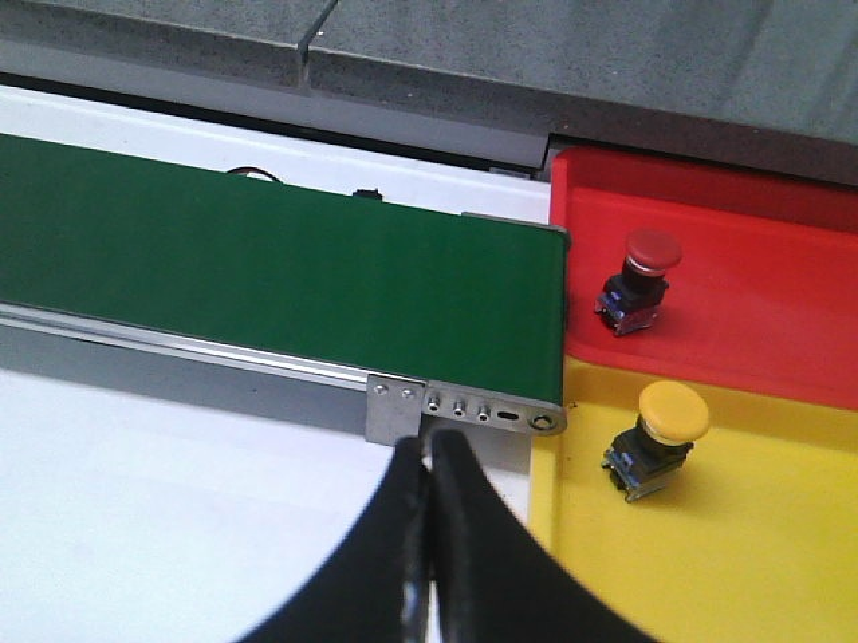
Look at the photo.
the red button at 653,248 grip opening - 3.4 cm
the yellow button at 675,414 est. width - 3.5 cm
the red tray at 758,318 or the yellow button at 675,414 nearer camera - The yellow button
